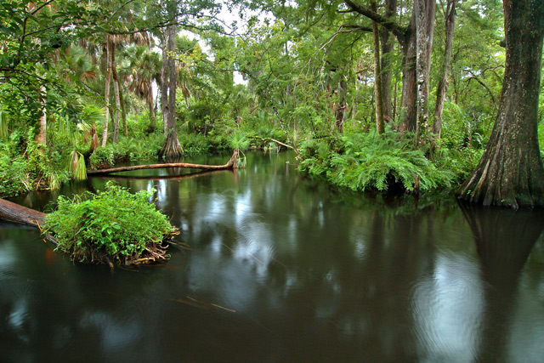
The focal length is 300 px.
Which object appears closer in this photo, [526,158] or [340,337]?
[340,337]

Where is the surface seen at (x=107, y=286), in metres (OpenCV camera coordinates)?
(-2.07, 1.33, 3.83)

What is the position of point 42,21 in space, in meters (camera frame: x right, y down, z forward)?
(-2.13, -1.49, 2.83)

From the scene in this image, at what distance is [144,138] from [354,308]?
2524cm

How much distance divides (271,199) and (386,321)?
630 cm

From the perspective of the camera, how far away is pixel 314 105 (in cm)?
1338

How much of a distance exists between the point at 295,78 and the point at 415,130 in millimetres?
4979

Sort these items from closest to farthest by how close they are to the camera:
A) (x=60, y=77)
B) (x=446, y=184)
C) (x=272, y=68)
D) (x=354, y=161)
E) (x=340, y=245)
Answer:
(x=60, y=77), (x=340, y=245), (x=446, y=184), (x=354, y=161), (x=272, y=68)

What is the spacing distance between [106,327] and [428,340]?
126 inches

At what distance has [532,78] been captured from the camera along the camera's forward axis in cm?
658

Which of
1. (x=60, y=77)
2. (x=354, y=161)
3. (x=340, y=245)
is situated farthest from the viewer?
(x=354, y=161)

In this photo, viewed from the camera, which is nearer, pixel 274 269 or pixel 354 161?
pixel 274 269

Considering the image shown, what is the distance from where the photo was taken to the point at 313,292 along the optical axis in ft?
12.4

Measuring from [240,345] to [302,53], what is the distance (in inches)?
466

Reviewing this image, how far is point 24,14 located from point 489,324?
17.0 feet

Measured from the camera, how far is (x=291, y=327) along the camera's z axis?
3096 mm

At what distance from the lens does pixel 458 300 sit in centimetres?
362

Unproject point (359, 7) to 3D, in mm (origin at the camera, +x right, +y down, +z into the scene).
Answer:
(2799, -5599, 9773)

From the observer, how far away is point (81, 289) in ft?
12.4

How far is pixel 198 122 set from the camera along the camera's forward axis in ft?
91.0

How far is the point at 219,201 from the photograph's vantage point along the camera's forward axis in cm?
882

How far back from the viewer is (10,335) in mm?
2986

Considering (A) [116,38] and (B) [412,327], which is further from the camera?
(A) [116,38]
